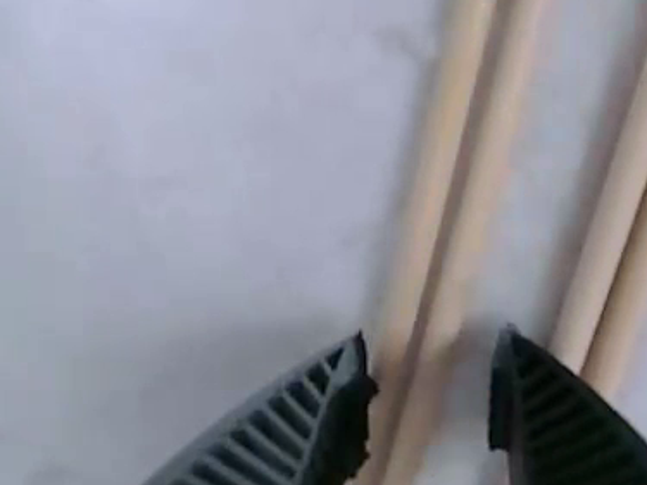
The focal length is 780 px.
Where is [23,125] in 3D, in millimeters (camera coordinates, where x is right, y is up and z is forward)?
(-49, 19, 136)

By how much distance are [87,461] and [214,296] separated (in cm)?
4.0

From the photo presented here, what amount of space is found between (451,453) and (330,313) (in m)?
0.032

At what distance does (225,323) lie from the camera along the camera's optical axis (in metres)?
0.137

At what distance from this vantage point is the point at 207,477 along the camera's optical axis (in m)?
0.100

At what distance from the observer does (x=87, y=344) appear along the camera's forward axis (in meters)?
0.143

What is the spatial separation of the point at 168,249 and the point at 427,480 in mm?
60

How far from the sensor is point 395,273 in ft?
0.419

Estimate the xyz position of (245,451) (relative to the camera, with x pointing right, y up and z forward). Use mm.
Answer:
(-10, -27, 104)

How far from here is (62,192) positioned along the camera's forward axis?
0.137 m

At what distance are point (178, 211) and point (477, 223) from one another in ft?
0.163

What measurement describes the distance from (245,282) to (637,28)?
7.5 centimetres

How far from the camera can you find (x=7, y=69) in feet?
0.440

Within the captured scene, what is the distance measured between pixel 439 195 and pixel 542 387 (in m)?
0.034

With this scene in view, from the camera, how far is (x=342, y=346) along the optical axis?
0.126m

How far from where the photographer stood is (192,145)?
0.131 metres

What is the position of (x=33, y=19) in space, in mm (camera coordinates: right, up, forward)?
(-46, 36, 131)

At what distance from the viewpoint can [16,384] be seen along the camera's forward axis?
0.483ft
